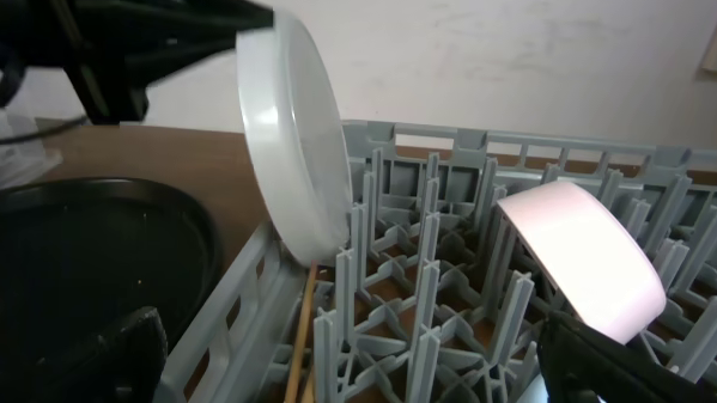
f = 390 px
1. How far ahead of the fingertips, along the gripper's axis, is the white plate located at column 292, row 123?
About 12.2 cm.
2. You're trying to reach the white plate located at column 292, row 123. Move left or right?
From what I can see, left.
